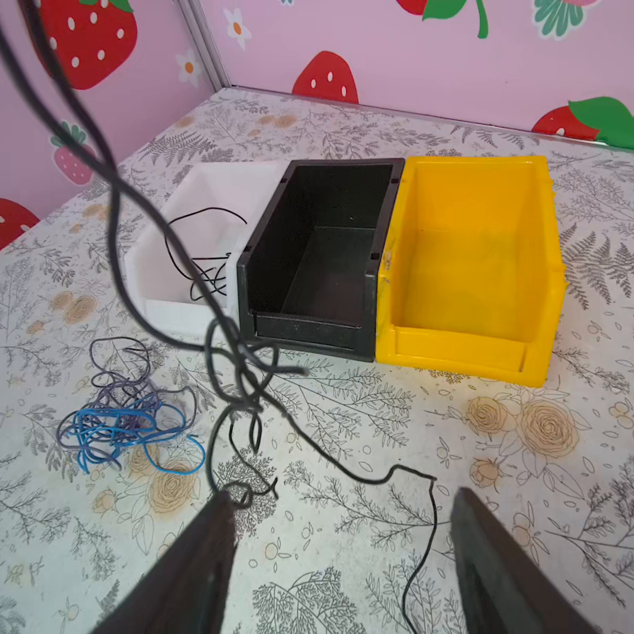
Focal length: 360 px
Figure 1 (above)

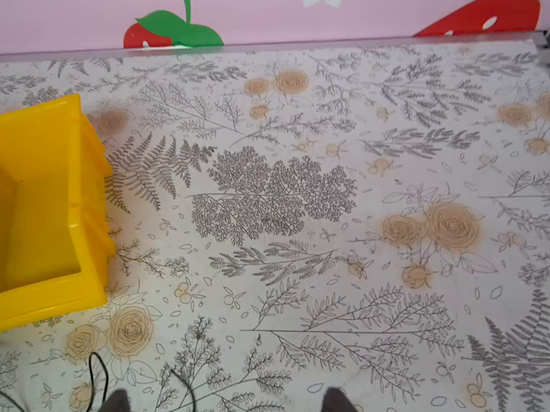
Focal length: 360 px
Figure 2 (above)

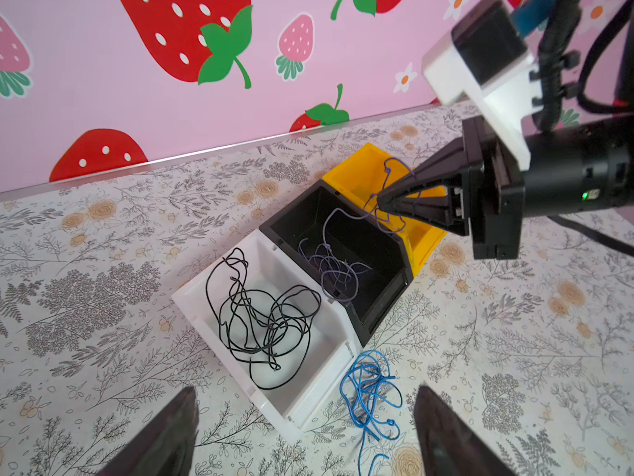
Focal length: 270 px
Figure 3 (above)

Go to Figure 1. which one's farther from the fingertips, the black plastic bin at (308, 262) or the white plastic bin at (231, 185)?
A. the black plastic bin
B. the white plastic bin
B. the white plastic bin
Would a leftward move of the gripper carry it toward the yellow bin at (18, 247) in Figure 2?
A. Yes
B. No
A. Yes
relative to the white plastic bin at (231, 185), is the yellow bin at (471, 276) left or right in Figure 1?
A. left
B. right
B. right
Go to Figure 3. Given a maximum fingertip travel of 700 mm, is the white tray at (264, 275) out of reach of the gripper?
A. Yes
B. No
B. No
